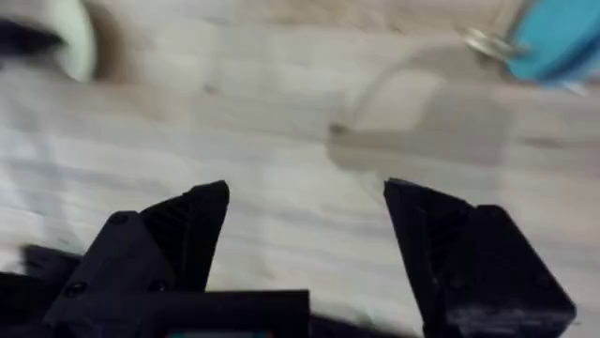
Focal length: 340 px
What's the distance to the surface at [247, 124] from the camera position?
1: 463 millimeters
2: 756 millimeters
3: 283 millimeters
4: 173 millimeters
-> 1
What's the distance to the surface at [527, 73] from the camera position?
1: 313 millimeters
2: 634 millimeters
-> 1
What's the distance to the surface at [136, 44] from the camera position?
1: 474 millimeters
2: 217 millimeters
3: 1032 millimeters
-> 1
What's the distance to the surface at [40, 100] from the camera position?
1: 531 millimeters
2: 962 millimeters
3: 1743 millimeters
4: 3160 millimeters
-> 1
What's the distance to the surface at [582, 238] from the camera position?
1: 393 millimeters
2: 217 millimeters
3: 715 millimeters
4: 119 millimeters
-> 1
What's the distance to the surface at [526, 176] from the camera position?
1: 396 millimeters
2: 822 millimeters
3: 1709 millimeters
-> 1
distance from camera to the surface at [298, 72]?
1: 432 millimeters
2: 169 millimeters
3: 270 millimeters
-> 1
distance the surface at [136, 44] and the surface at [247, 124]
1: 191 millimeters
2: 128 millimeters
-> 1
